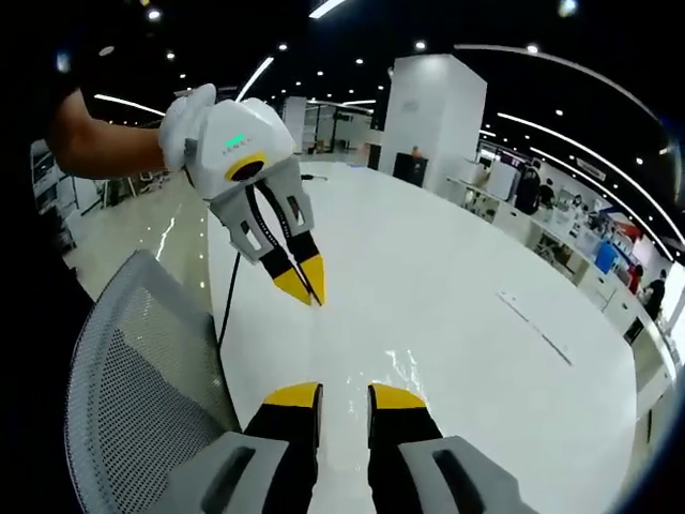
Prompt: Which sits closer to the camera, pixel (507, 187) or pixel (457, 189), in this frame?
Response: pixel (507, 187)

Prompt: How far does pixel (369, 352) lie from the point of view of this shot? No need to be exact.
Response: about 12 inches

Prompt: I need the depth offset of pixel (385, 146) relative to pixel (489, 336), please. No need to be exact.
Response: about 96 inches

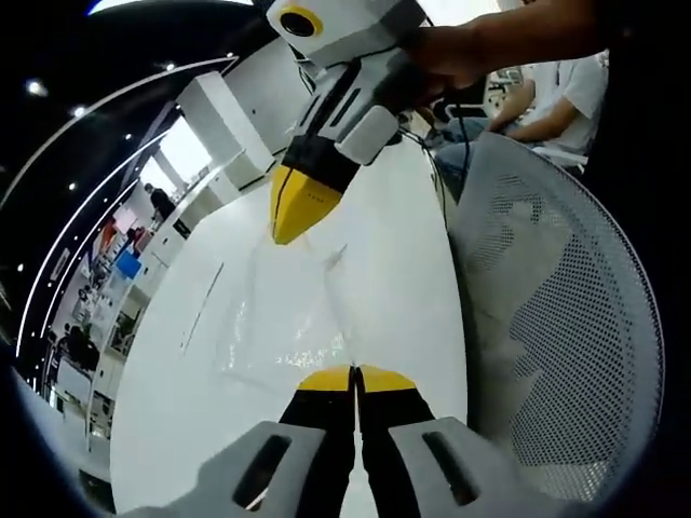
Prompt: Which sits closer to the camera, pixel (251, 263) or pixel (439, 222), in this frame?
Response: pixel (439, 222)

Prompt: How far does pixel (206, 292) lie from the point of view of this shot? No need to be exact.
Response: about 21 inches

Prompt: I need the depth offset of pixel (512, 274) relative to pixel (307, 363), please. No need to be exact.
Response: about -4 inches

